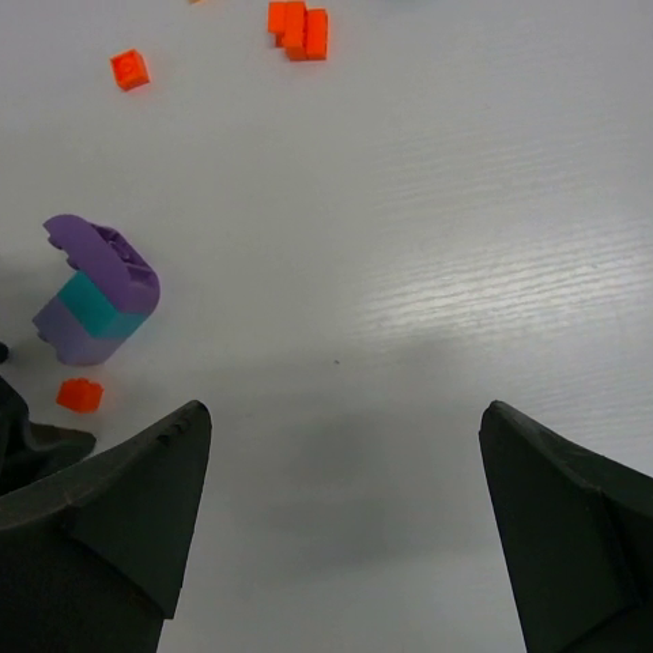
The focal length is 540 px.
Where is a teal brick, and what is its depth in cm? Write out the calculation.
Position in the image: (82, 298)
Edge pixels: (63, 288), (131, 334)
Apparent span = sqrt((131 - 63)^2 + (334 - 288)^2) = 82 px
True span ≈ 4.0 cm
Distance = focal length * true span / apparent span = 540 * 4.0 / 82 = 26.3 cm
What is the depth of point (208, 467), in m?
0.292
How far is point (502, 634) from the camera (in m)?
0.271
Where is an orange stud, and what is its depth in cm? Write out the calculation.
Position in the image: (128, 67)
Edge pixels: (123, 54), (135, 85)
Apparent span = sqrt((135 - 123)^2 + (85 - 54)^2) = 33 px
True span ≈ 1.9 cm
Distance = focal length * true span / apparent span = 540 * 1.9 / 33 = 31.1 cm
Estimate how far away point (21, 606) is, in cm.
6.3
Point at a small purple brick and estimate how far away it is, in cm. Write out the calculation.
Position in the image: (59, 327)
Edge pixels: (36, 315), (107, 360)
Apparent span = sqrt((107 - 36)^2 + (360 - 315)^2) = 84 px
True span ≈ 4.2 cm
Distance = focal length * true span / apparent span = 540 * 4.2 / 84 = 27.0 cm
